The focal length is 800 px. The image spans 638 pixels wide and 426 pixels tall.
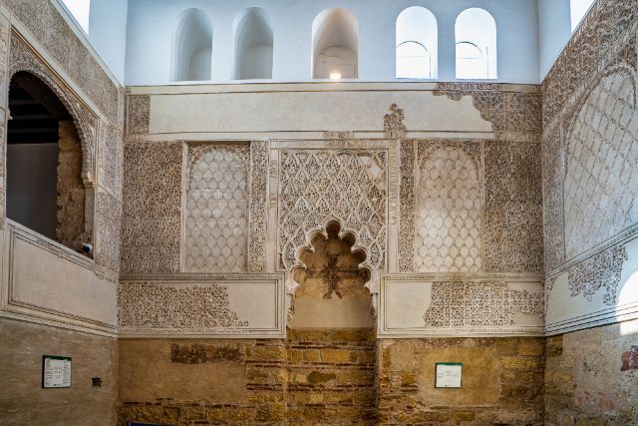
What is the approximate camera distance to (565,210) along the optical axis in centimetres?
661

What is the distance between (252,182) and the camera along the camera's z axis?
7.47m

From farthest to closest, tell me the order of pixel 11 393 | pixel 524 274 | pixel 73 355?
pixel 524 274, pixel 73 355, pixel 11 393

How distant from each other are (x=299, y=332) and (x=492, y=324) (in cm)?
185

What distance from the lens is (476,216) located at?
7.37 m

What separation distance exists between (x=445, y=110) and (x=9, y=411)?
4571 millimetres

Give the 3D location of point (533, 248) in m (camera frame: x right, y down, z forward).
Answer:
(1.96, 0.33, 7.28)

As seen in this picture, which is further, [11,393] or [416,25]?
[416,25]

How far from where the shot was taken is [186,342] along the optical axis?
725 centimetres

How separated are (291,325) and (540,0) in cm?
388

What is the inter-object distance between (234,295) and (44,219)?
192 cm

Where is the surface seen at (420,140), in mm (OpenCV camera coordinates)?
(949, -682, 7477)

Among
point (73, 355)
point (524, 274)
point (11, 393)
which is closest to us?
point (11, 393)

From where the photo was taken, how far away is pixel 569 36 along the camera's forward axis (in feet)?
21.7

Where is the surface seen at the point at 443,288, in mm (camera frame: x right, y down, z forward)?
(1128, 689, 7246)

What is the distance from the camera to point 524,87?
7.50m

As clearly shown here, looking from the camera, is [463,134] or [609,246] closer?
[609,246]

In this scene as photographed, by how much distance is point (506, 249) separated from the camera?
24.0ft

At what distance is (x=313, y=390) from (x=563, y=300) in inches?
99.1

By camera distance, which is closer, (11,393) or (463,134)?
(11,393)

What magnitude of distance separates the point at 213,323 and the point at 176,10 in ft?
10.0

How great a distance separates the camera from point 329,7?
7746 mm

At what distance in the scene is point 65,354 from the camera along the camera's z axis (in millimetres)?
5969
